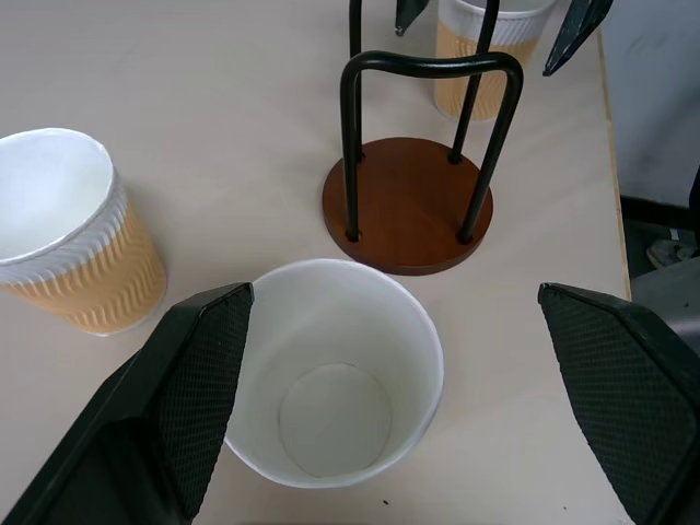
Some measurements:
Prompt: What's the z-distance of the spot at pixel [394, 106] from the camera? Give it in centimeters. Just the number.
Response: 32.0

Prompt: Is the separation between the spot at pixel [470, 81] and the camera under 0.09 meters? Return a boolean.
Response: false

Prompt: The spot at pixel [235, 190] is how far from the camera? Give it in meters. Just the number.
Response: 0.281

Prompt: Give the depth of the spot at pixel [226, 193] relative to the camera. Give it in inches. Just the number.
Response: 11.0

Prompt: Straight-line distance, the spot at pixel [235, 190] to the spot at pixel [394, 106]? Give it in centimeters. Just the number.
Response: 13.4

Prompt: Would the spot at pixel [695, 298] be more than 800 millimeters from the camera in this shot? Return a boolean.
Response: false

